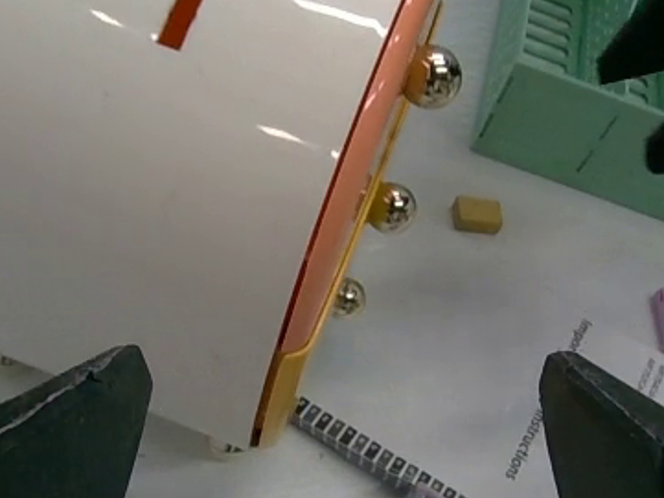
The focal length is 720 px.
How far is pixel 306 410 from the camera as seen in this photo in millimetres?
390

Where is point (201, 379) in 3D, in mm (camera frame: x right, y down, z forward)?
(-44, 44, 245)

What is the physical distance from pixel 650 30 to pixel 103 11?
23.1 centimetres

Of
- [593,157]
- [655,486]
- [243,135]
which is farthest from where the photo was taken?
[593,157]

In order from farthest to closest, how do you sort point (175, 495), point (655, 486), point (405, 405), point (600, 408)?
point (405, 405) > point (175, 495) > point (600, 408) > point (655, 486)

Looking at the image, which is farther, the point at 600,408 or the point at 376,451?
the point at 376,451

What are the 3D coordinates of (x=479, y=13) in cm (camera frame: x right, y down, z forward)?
(13.7, -21.7, 67.1)

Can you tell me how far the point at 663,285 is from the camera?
518 millimetres

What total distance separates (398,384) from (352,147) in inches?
9.35

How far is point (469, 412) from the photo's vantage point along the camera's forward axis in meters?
0.413

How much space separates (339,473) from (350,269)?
13.2cm

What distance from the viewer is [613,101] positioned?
0.493 m

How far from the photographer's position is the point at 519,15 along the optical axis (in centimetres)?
54.4

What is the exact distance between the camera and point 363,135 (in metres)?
0.206

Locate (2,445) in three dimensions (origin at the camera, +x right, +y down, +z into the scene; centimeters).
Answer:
(-4.3, 2.6, 9.4)

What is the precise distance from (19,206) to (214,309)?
0.065 metres

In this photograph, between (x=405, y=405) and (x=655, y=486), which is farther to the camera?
(x=405, y=405)

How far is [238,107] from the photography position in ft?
0.672

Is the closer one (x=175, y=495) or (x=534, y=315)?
(x=175, y=495)

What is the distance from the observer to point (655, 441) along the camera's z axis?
0.090 meters

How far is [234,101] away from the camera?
20.5 cm

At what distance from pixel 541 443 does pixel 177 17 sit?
316 mm

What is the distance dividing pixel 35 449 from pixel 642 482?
0.274ft
